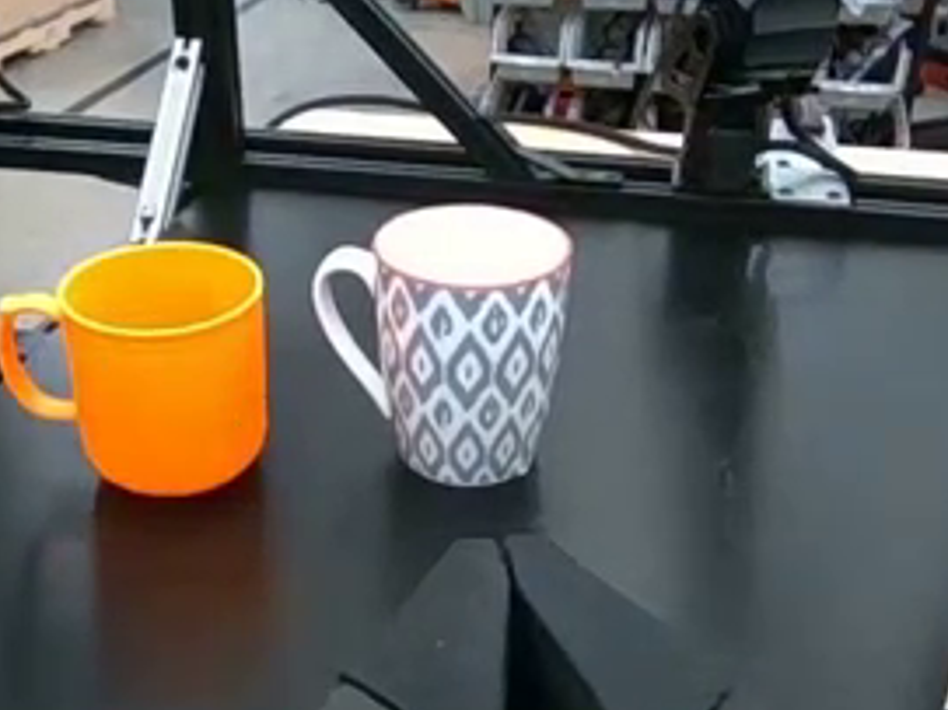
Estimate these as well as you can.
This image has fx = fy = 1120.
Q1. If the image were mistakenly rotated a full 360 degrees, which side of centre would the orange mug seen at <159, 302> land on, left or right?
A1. left

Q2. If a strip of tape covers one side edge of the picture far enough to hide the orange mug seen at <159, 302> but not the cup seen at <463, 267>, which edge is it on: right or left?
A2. left

